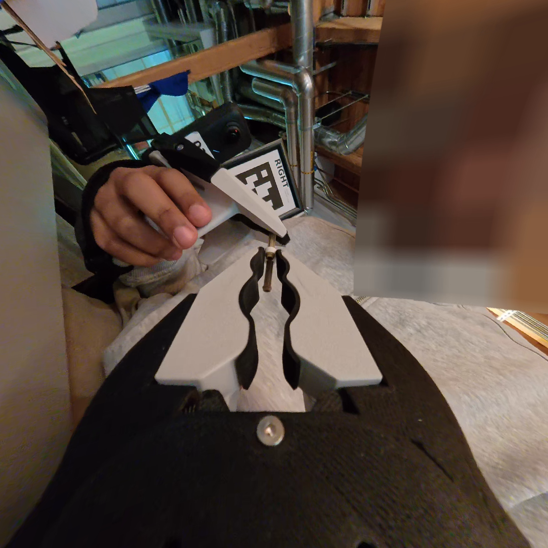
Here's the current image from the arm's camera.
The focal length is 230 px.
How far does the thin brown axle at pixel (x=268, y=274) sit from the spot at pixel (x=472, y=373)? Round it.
about 9 inches

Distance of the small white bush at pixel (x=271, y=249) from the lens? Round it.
about 6 inches

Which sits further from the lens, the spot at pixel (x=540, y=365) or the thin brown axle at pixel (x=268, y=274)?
the spot at pixel (x=540, y=365)

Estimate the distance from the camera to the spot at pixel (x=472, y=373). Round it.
about 8 inches

